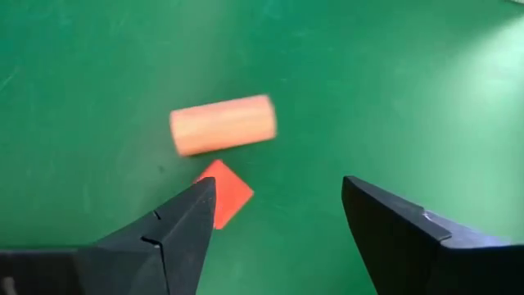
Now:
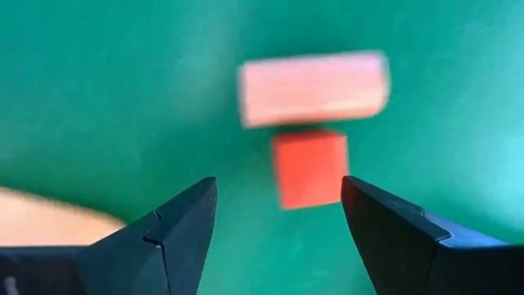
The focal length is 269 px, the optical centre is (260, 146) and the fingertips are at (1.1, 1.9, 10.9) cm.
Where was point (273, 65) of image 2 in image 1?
[192, 109]
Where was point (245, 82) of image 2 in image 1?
[174, 120]
